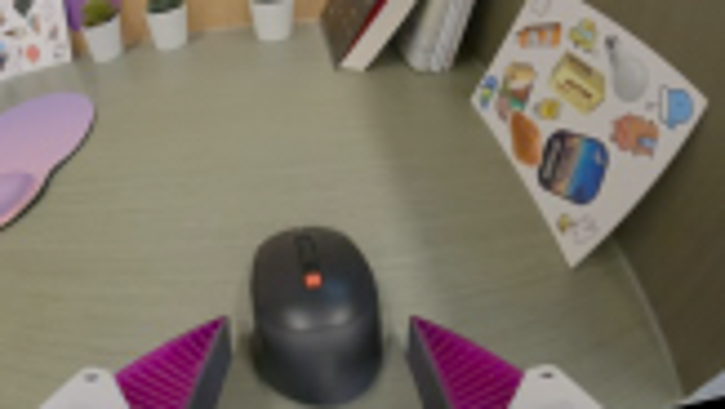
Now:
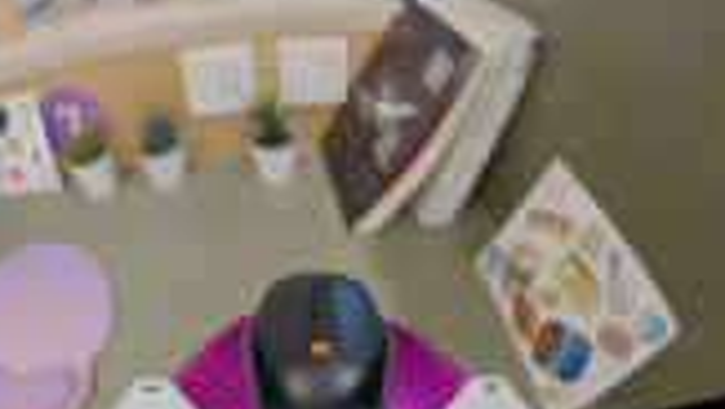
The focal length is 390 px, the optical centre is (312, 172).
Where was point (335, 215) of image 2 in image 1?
[325, 58]
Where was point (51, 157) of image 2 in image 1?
[66, 32]
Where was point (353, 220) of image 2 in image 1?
[341, 57]
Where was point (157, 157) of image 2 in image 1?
[161, 14]
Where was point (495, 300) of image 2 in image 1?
[492, 130]
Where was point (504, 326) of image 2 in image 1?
[505, 156]
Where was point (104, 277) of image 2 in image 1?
[90, 107]
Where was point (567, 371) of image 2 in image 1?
[582, 188]
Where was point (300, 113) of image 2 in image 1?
out of view
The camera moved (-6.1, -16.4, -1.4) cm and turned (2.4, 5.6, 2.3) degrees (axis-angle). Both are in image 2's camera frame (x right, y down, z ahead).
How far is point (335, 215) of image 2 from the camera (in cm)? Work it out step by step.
Match in image 1: (325, 58)
Lens distortion: small
Without the rotation = (325, 58) rotated by (-2.4, -5.6, -2.3) degrees = (283, 76)
Shift in y = 76 - 215 = -139 px
Pixels from centre = 76 - 172 = -96 px
Depth = (focal length * move down - pixels from centre * move ahead) / shift = (390 * (-16.4) - (-96) * (-1.4)) / (-139) = (-6396 - 134.4) / (-139) = -6530.4 / (-139) = 47.0 cm
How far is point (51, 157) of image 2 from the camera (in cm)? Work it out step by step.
Match in image 1: (66, 32)
Lens distortion: too large to triangulate
Depth by eye ~ 47.5 cm
